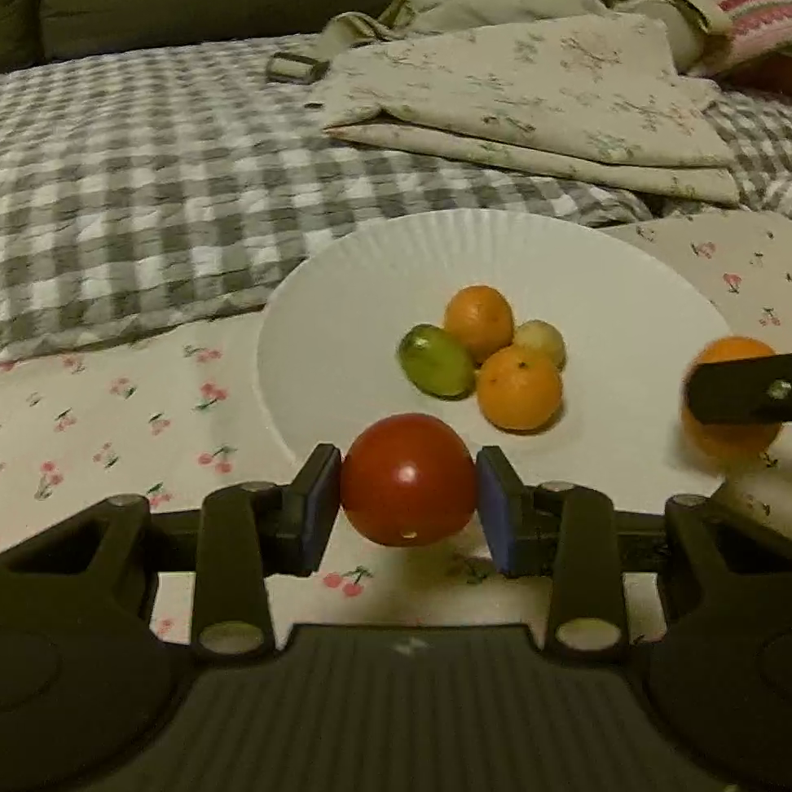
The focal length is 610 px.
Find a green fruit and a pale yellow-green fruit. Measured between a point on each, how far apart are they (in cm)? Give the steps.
Green fruit: at (436, 362), depth: about 26.2 cm
Pale yellow-green fruit: at (542, 341), depth: about 27.1 cm
Difference across the image: about 4.9 cm
Depth difference = 27.1 - 26.2 = 0.9 cm
Distance = sqrt(difference across the image^2 + depth difference^2) = sqrt(4.9^2 + 0.9^2) = 5.0 cm
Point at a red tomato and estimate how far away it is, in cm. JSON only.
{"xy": [407, 480], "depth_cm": 13.6}
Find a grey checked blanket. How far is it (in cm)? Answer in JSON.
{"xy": [51, 217], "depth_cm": 29.7}
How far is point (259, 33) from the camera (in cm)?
68.9
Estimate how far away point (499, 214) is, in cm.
33.2
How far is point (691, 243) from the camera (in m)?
0.358
